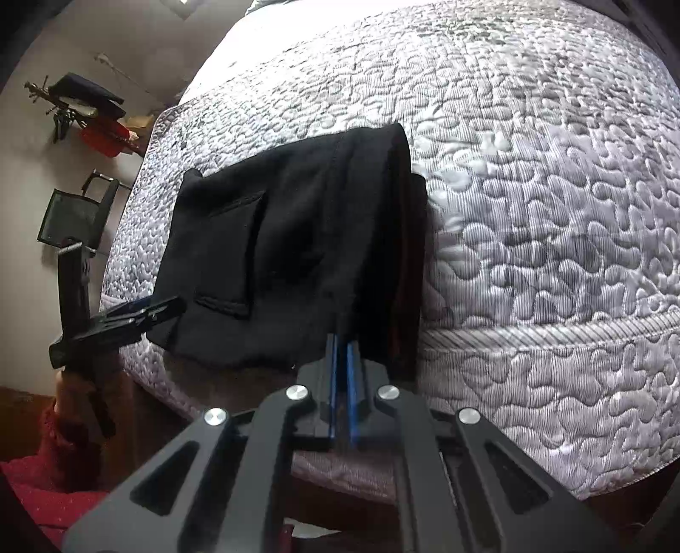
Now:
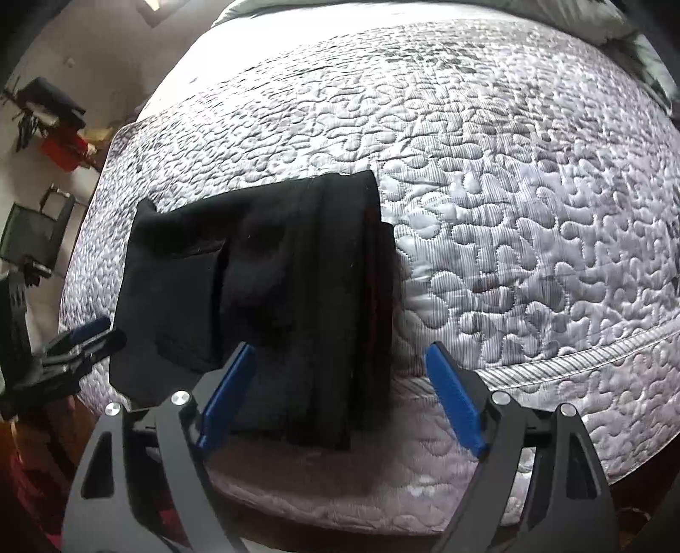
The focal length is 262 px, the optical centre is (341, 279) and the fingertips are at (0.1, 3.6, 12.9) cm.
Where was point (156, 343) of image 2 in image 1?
[195, 294]
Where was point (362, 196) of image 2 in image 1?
[390, 142]
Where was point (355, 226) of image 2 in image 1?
[383, 167]
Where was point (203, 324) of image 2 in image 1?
[237, 270]
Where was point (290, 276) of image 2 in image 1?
[320, 218]
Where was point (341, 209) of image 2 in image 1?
[370, 153]
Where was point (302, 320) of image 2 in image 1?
[329, 255]
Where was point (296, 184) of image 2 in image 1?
[329, 138]
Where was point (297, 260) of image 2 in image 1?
[327, 203]
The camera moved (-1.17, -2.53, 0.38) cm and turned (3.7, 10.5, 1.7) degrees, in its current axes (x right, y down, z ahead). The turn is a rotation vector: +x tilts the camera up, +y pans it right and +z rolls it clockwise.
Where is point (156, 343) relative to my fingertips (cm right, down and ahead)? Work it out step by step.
Match in image 1: (195, 294)
Lens distortion: too large to triangulate
Estimated depth ≈ 18.8 cm
Right of the camera ≈ -16.8 cm
Down from the camera ≈ 5.8 cm
Offset = (right, down, depth) - fingertips = (-16.8, 5.8, 18.8) - (0.1, 3.6, 12.9) = (-16.9, 2.2, 5.9) cm
Would the fingertips close on that exact spot? no
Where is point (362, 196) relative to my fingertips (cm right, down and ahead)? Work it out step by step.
Match in image 1: (390, 142)
Lens distortion: too large to triangulate
Estimated depth ≈ 14.3 cm
Right of the camera ≈ 1.2 cm
Down from the camera ≈ -4.7 cm
Offset = (right, down, depth) - fingertips = (1.2, -4.7, 14.3) - (0.1, 3.6, 12.9) = (1.1, -8.3, 1.4) cm
Would the fingertips close on that exact spot? no
